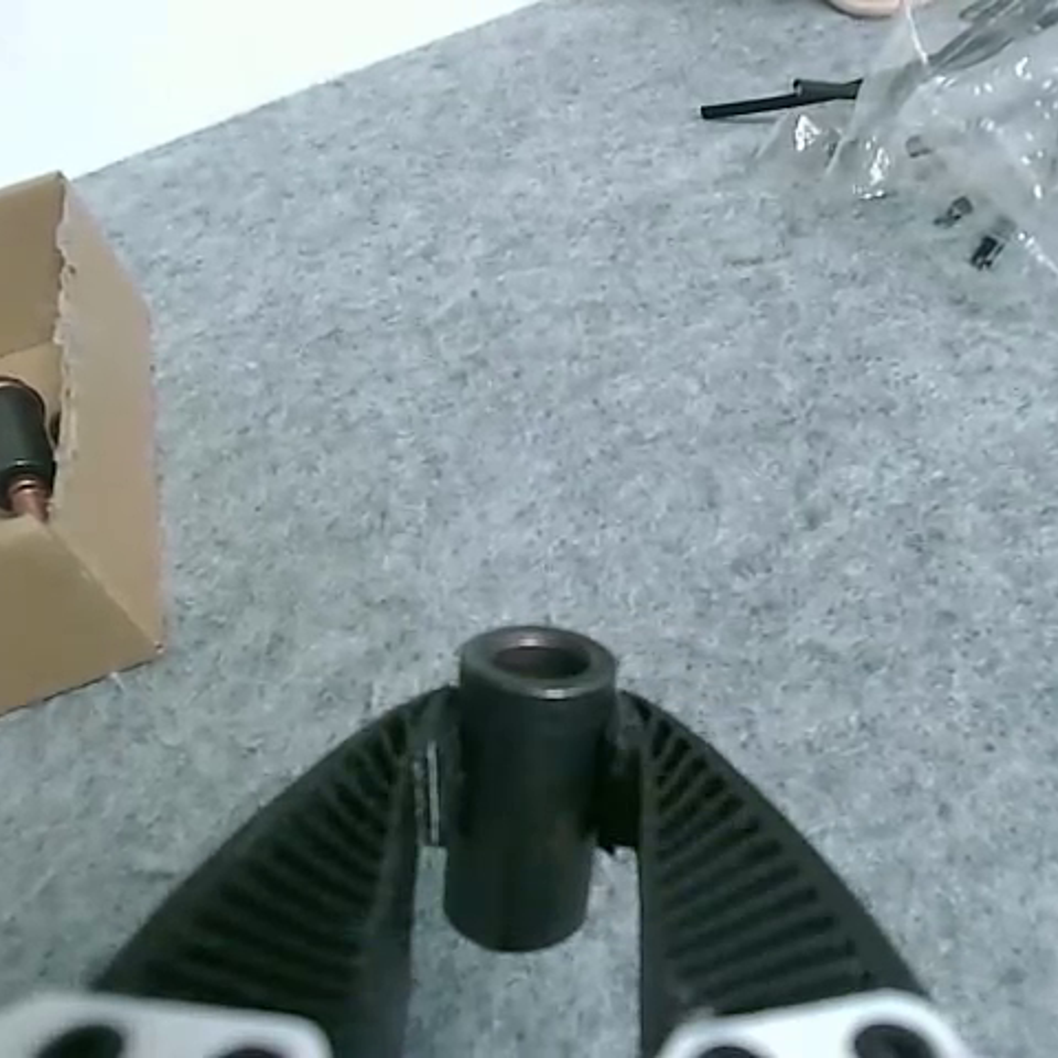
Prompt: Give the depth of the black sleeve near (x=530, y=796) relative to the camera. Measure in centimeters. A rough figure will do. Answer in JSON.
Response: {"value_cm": 12}

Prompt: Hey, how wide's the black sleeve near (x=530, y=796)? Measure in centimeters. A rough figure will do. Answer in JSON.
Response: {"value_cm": 2}

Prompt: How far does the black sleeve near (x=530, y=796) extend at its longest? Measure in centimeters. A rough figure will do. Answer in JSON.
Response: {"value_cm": 4}

